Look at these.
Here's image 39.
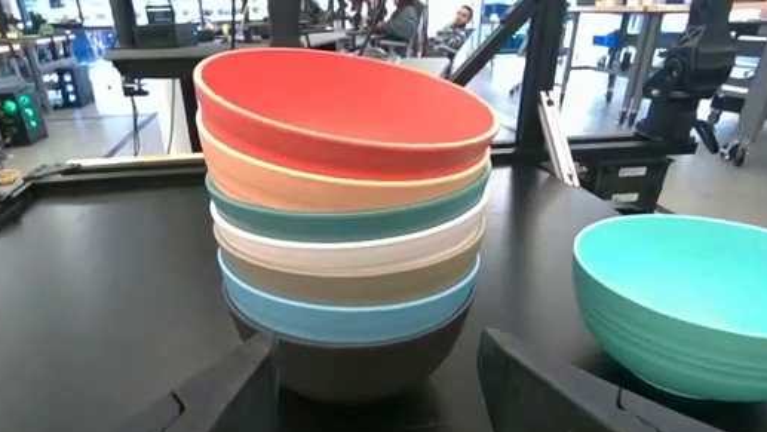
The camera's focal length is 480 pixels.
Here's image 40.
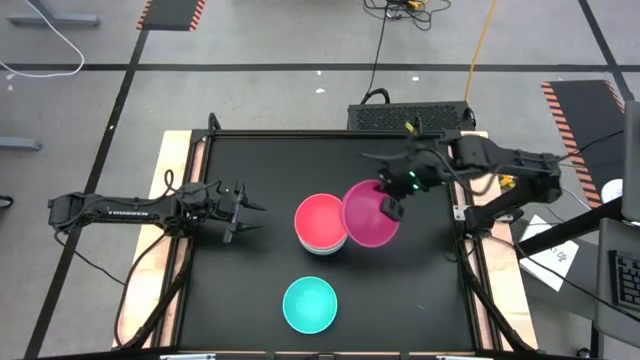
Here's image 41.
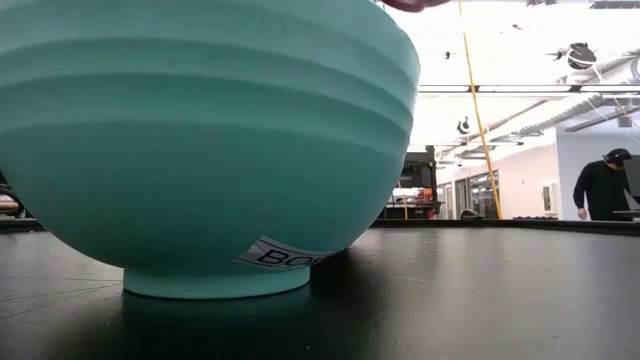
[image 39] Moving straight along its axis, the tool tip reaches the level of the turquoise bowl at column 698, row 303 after 0.208 meters.
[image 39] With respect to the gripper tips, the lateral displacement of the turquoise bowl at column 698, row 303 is 0.240 meters to the right.
